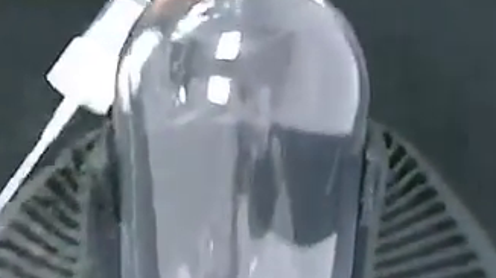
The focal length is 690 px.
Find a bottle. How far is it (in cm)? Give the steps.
Pixel: (241, 110)
Edge pixels: (116, 150), (362, 150)
Span in the image = 362 - 116 = 246 px
Physical span ~ 5.0 cm
Distance = focal length * physical span / span in the image = 690 * 5.0 / 246 = 14.0 cm
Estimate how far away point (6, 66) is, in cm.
23.8
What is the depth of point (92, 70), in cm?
23.7
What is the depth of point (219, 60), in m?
0.129
